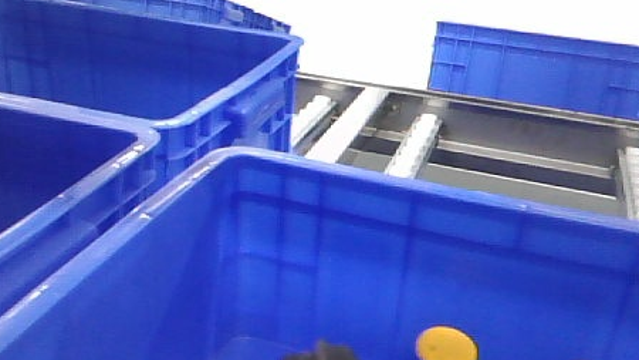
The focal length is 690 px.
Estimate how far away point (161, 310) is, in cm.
41.7
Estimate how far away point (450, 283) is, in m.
0.458
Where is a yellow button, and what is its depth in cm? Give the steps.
Pixel: (448, 352)
Edge pixels: (416, 350), (477, 350)
Size in pixels = 477 − 416 = 61 px
Real size ≈ 3.8 cm
Depth = focal length × real size / size in pixels = 690 × 3.8 / 61 = 43.0 cm
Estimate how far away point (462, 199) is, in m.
0.430
